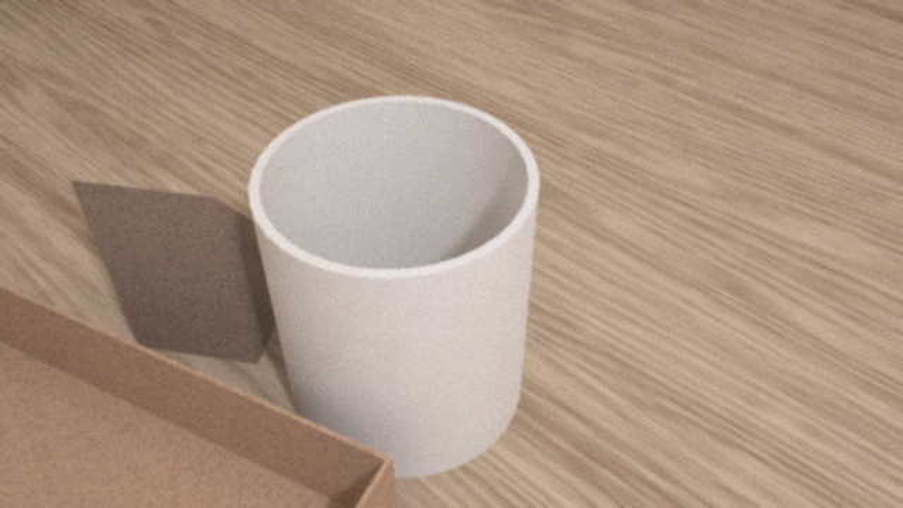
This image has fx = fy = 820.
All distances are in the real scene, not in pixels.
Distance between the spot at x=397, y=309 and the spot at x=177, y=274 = 10 centimetres
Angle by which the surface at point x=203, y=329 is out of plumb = 0°
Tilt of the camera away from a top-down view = 46°
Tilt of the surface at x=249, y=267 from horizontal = 90°
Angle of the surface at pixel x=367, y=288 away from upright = 0°
